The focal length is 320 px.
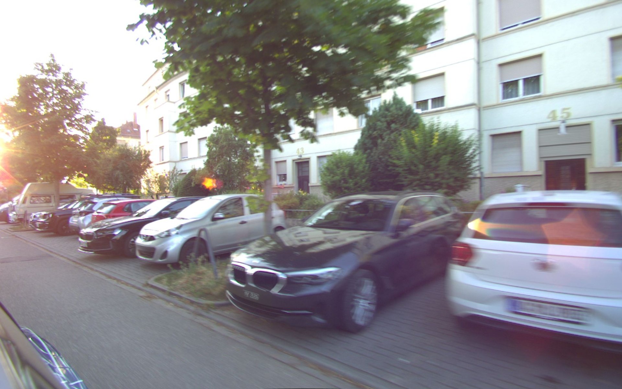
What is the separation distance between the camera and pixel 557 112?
503 inches

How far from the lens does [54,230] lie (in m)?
13.2

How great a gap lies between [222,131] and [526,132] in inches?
632

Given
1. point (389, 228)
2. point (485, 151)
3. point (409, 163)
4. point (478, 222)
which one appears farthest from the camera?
point (485, 151)

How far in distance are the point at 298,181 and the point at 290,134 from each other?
51.4ft

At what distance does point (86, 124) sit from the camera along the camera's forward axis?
18519 millimetres

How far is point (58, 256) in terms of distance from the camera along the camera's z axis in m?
9.10

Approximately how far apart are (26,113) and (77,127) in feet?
7.24

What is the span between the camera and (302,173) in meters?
22.6

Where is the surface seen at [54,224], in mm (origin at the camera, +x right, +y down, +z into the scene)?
(-10317, 1240, 13242)

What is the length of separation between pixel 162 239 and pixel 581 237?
6.37m

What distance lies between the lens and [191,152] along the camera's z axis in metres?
31.2

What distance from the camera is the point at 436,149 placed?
1062 centimetres

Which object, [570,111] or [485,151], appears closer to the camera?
[570,111]

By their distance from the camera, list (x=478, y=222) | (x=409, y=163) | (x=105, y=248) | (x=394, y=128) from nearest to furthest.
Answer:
(x=478, y=222), (x=105, y=248), (x=409, y=163), (x=394, y=128)

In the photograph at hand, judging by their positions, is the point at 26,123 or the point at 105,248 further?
the point at 26,123

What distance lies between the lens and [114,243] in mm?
7802

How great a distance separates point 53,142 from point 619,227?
64.8ft

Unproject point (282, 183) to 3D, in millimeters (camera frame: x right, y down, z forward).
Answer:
(-1762, -701, 23460)

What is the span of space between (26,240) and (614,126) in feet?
75.0

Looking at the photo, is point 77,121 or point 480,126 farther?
point 77,121

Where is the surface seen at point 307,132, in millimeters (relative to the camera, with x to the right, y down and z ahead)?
(20, -1256, 6892)

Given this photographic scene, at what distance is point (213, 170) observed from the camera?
20.5 metres
